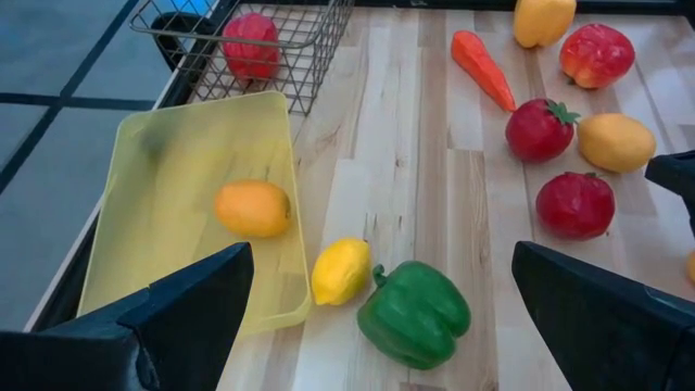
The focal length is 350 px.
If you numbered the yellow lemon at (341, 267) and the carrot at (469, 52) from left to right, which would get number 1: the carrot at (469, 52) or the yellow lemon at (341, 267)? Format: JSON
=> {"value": "the yellow lemon"}
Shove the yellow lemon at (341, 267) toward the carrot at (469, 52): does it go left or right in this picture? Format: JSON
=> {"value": "right"}
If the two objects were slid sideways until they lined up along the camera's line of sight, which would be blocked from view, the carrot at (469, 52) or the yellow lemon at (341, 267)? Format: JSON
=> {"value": "the carrot"}
